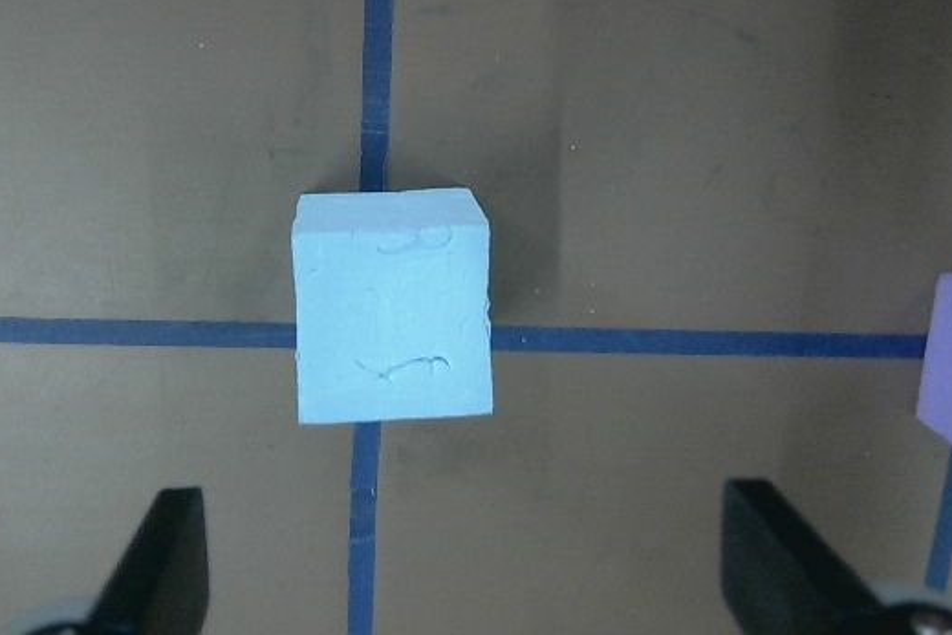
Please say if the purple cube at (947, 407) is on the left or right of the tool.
From what I can see, right.
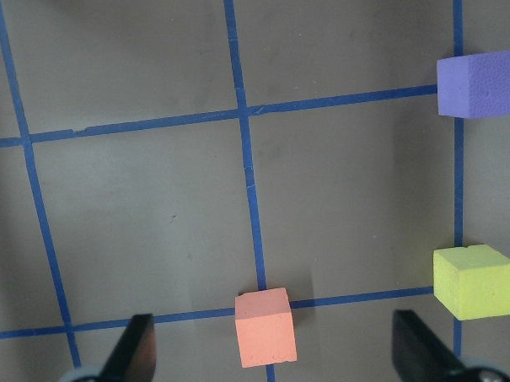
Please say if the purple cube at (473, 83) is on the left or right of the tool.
From what I can see, right.
